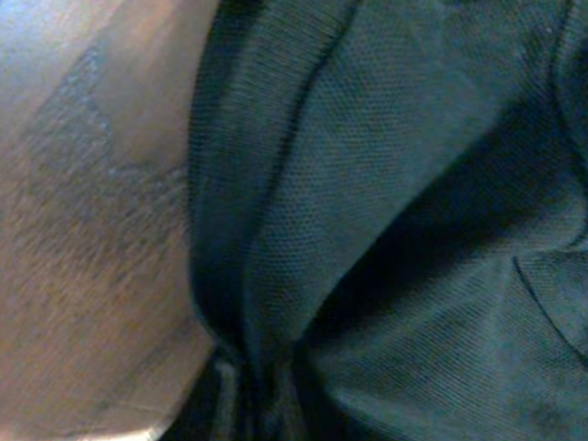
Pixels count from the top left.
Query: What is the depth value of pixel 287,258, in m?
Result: 0.089 m
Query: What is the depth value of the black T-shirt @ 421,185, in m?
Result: 0.100 m
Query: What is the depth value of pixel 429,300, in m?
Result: 0.098 m
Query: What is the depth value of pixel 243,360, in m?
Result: 0.088 m
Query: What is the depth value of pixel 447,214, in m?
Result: 0.100 m
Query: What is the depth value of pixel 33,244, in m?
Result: 0.082 m
